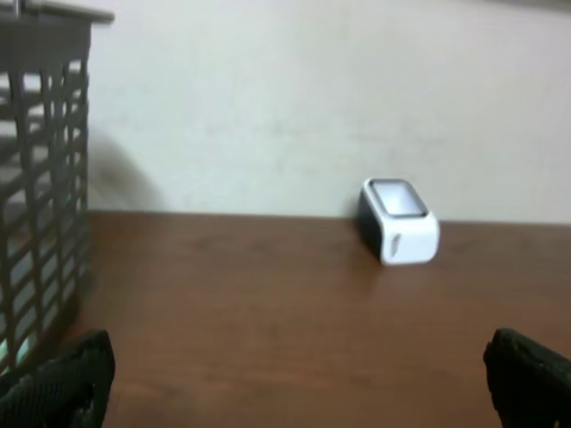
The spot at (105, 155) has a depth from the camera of 56.1 centimetres.
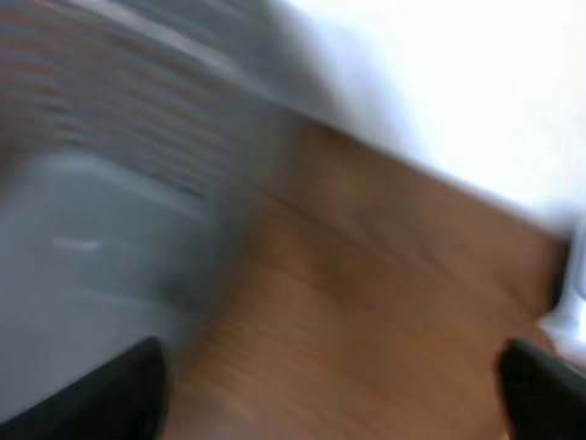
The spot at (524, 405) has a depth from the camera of 7.5 centimetres.
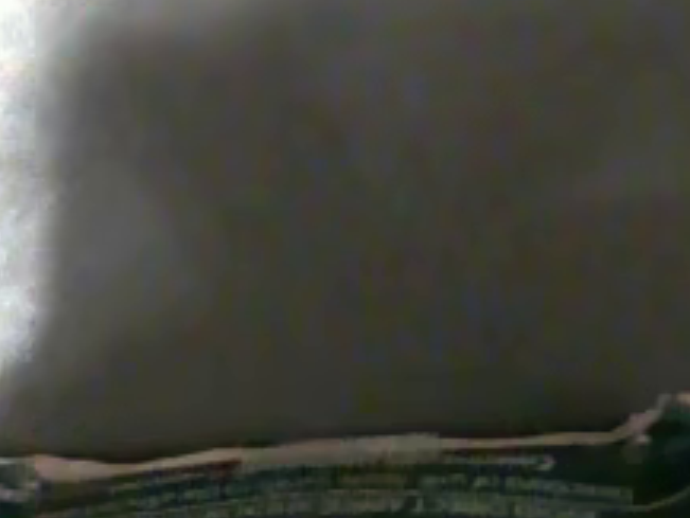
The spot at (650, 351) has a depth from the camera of 7.7 centimetres.
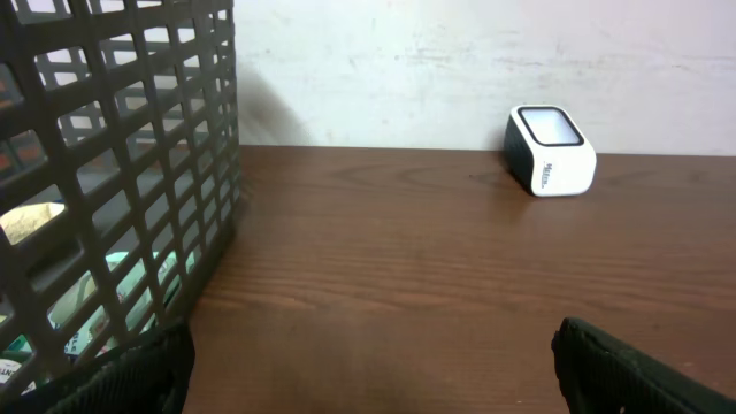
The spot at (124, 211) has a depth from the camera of 20.4 centimetres.
